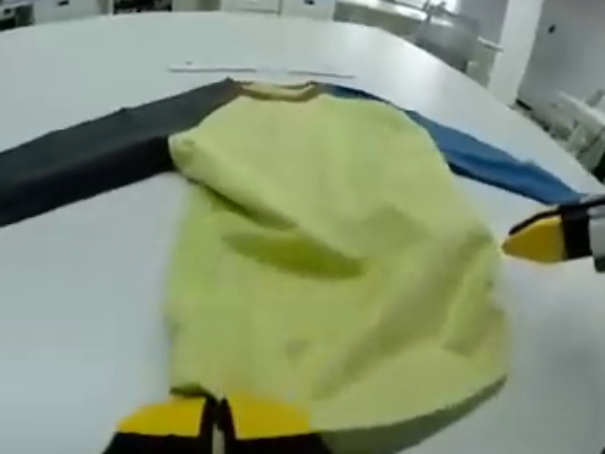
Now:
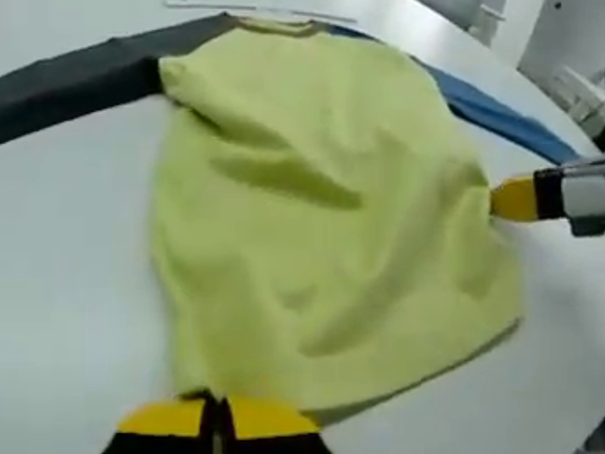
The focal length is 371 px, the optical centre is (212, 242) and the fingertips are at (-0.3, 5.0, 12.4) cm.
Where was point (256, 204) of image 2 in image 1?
[266, 279]
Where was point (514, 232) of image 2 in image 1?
[512, 290]
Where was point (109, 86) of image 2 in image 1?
[122, 163]
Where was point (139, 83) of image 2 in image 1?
[151, 159]
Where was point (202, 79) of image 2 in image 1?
[211, 156]
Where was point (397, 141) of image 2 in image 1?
[396, 208]
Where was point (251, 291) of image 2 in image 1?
[257, 354]
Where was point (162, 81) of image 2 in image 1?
[173, 159]
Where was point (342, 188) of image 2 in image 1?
[344, 256]
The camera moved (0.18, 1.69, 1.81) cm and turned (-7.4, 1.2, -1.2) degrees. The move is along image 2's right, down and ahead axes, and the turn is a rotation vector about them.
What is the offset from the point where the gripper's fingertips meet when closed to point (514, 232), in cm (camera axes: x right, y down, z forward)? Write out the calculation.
Match in image 1: (512, 290)
Lens distortion: too large to triangulate
Depth by eye ≈ 19.9 cm
Right of the camera ≈ 21.6 cm
Down from the camera ≈ -0.7 cm
Offset = (right, down, depth) - fingertips = (21.6, -0.7, 19.9) - (-0.3, 5.0, 12.4) = (21.9, -5.7, 7.5) cm
Between the fingers? no
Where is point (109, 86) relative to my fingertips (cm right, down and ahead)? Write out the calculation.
Match in image 1: (122, 163)
Lens distortion: too large to triangulate
Depth by eye ≈ 24.8 cm
Right of the camera ≈ -7.6 cm
Down from the camera ≈ -11.4 cm
Offset = (right, down, depth) - fingertips = (-7.6, -11.4, 24.8) - (-0.3, 5.0, 12.4) = (-7.3, -16.4, 12.4) cm
Between the fingers? no
